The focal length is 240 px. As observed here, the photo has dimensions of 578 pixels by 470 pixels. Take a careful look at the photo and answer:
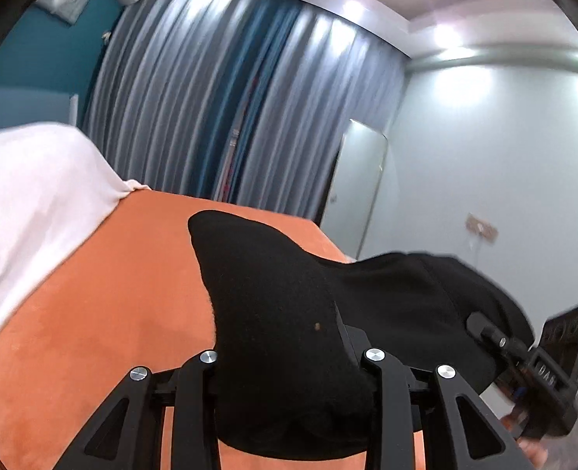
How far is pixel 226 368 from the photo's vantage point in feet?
0.236

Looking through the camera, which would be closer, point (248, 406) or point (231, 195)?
point (248, 406)

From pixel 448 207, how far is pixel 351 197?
1.147 metres

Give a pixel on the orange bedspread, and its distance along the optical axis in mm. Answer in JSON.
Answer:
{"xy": [98, 320], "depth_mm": 332}

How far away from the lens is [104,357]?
0.886 ft

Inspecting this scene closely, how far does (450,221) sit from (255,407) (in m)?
1.770

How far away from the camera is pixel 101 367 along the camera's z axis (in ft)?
0.818

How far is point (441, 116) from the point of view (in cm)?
158.0

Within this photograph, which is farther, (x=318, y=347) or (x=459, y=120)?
(x=459, y=120)

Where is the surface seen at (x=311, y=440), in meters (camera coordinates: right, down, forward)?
(0.008, 0.070, 0.060)

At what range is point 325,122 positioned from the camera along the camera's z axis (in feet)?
6.983

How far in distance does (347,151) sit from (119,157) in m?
2.219

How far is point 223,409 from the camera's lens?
6.2cm

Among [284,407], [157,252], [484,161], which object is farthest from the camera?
[484,161]

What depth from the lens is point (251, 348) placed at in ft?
0.241

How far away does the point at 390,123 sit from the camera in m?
2.260

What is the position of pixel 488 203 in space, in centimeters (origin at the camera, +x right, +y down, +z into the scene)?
(124.5, -21.9, 111.6)

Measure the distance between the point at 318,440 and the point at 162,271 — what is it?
61.0 cm
